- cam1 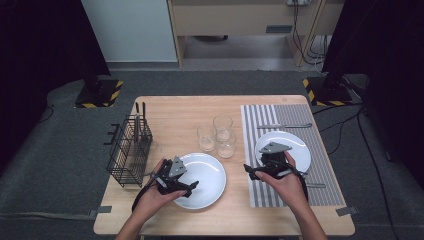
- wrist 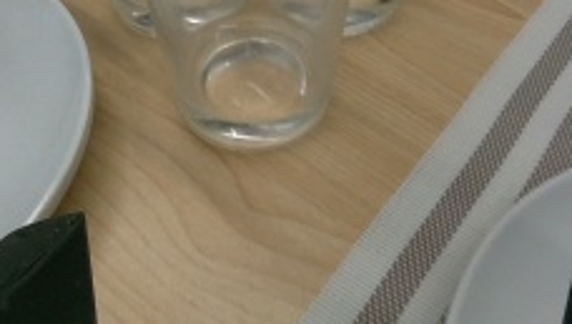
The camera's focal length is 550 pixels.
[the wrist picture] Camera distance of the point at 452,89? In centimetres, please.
23.6 cm.

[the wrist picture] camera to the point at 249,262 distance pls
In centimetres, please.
18.7 cm.

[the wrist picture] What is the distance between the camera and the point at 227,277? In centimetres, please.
18.3 cm.

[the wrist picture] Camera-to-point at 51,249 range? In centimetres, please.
7.5 cm.

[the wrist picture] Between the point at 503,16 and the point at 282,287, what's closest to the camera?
The point at 282,287.

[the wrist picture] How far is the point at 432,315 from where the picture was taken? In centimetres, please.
17.6 cm.

